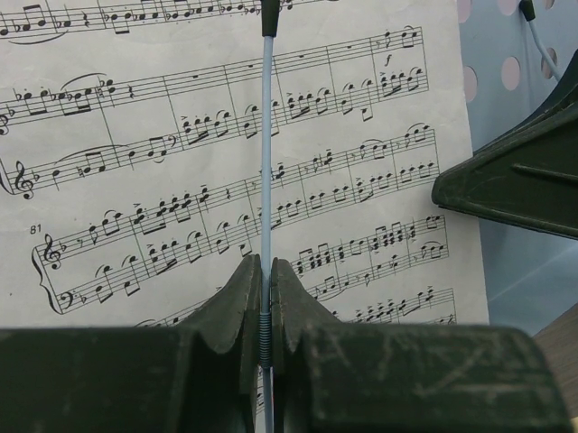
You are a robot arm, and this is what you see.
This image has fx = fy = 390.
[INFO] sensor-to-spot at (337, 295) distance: 19 centimetres
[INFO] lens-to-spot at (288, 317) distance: 9 centimetres
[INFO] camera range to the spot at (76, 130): 13 centimetres
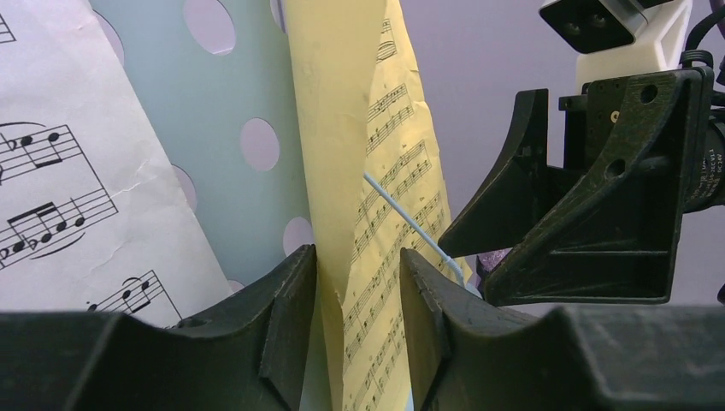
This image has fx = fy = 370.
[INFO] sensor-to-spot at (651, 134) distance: 15 centimetres
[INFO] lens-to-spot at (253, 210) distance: 14 centimetres
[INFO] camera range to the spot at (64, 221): 8 centimetres
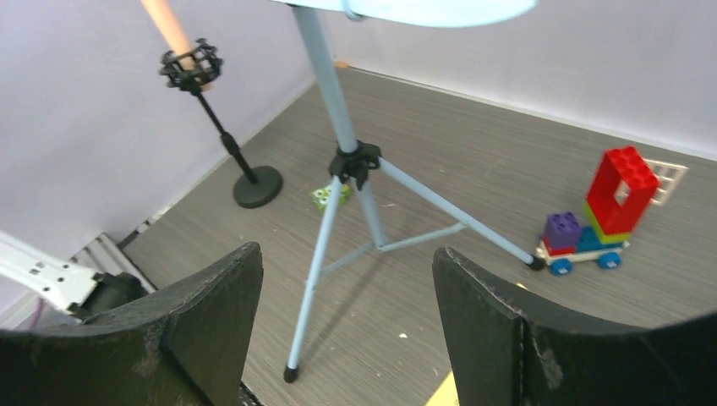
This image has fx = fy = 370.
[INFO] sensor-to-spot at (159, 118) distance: 79 centimetres
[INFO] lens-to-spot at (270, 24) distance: 91 centimetres
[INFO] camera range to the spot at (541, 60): 66 centimetres
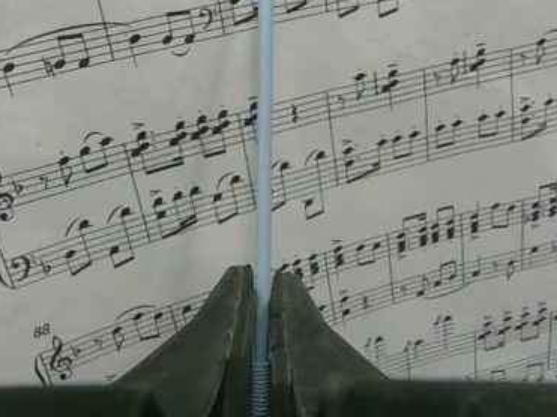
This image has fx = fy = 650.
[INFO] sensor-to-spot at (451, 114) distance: 16 centimetres
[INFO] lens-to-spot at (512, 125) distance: 17 centimetres
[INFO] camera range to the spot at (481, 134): 16 centimetres
